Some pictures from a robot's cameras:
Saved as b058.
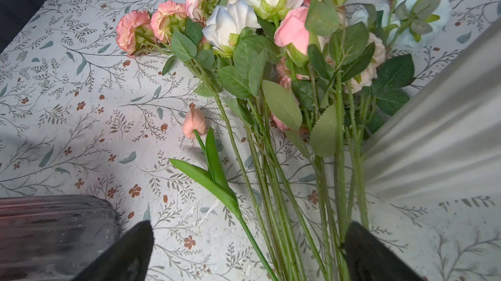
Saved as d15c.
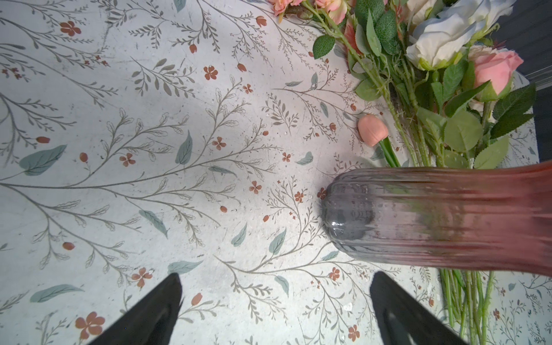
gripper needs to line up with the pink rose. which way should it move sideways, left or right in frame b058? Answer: left
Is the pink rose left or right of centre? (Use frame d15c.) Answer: right
